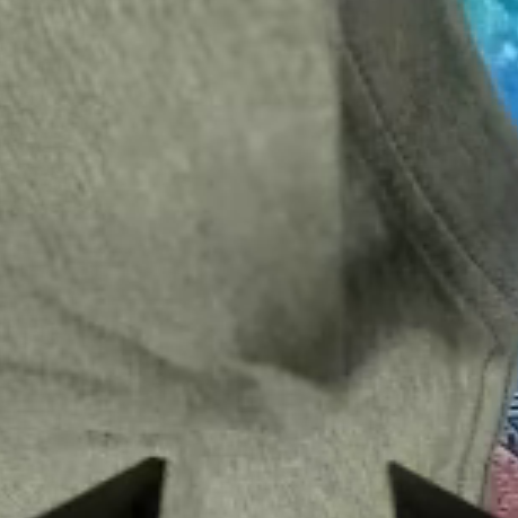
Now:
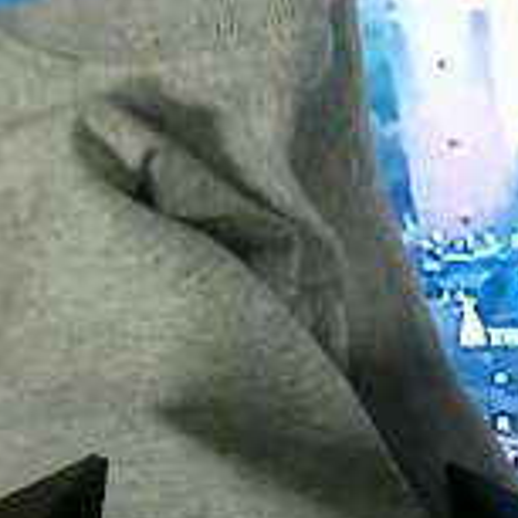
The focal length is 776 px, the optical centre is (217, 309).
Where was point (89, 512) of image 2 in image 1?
on the gripper
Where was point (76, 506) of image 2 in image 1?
on the gripper
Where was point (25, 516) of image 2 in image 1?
on the gripper
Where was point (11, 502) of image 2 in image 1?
on the gripper
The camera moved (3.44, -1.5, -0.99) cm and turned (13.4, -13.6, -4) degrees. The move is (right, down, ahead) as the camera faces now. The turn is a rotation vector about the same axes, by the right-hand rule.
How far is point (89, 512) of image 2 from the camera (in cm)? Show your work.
In image 1: it moves with the camera, so can't triangulate
Depth ≈ 15.3 cm
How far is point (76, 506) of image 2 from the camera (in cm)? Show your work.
In image 1: it moves with the camera, so can't triangulate
Depth ≈ 14.4 cm
